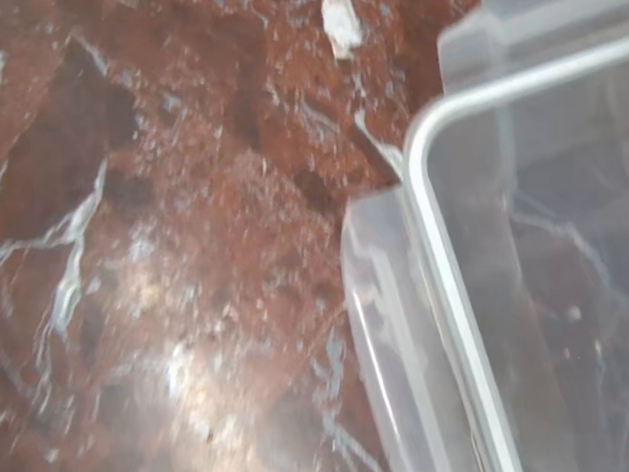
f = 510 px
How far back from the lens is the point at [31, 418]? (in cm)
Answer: 19.5 centimeters.
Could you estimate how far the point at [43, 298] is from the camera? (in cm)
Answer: 19.6 centimeters.
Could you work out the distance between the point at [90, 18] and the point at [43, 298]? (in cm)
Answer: 8.8 centimeters.
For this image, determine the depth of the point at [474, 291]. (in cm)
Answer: 16.7 centimeters.
